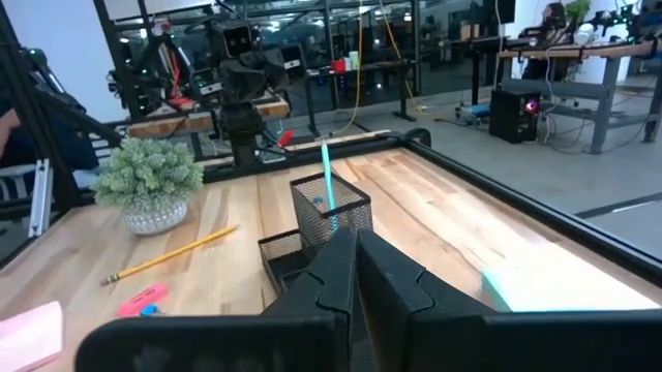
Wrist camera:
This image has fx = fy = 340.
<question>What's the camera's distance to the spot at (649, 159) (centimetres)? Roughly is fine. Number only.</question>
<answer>259</answer>
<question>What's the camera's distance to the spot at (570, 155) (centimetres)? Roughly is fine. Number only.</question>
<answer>285</answer>
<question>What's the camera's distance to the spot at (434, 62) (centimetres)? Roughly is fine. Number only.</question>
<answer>487</answer>
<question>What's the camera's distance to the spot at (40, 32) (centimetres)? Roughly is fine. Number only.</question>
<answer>256</answer>
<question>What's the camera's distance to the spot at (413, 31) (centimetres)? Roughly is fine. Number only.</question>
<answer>450</answer>
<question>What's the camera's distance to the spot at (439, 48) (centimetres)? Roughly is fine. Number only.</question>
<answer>477</answer>
